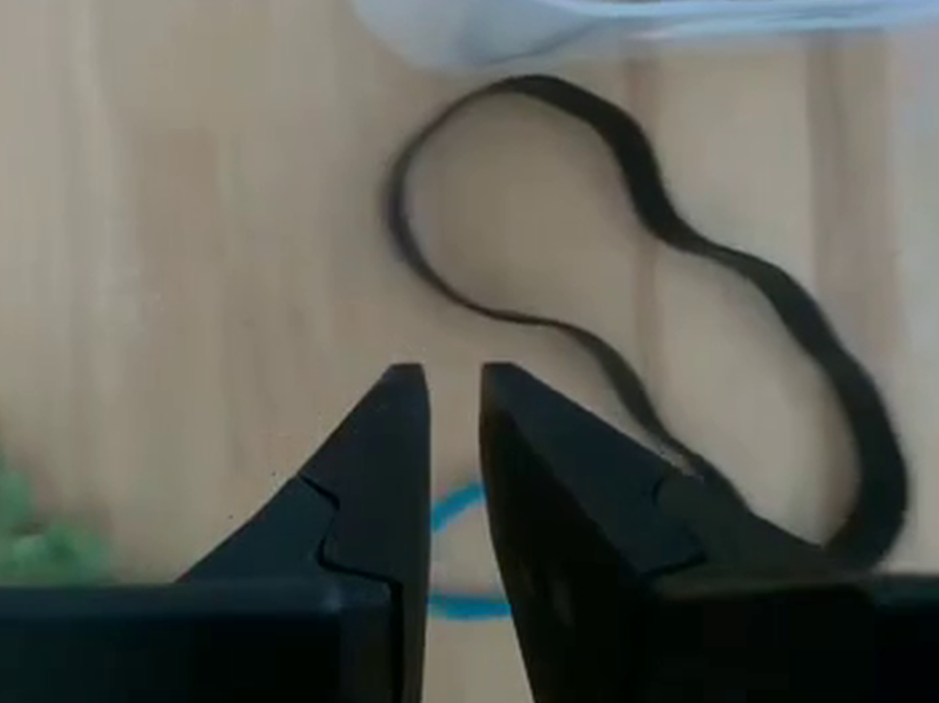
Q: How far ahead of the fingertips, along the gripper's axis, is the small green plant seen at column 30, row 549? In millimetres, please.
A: about 39 mm
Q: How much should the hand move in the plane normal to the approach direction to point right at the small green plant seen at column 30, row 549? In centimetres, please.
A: left 8 cm, down 6 cm
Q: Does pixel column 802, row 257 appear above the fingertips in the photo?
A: yes
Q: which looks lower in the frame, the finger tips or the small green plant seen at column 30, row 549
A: the small green plant seen at column 30, row 549
